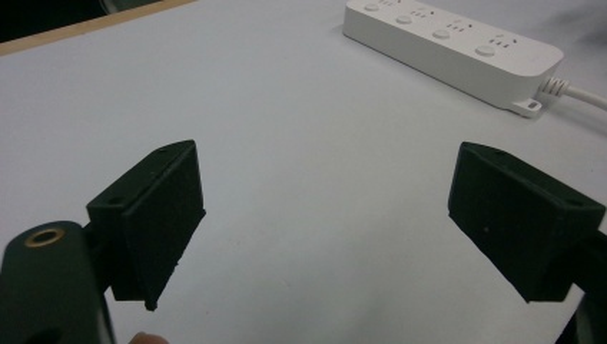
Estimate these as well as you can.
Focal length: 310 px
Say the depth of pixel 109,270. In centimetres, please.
6.8cm
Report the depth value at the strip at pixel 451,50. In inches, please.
10.5in
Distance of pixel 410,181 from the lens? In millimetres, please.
209mm
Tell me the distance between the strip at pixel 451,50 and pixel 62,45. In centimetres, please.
42.2cm
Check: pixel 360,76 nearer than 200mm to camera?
no
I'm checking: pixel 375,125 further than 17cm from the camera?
yes
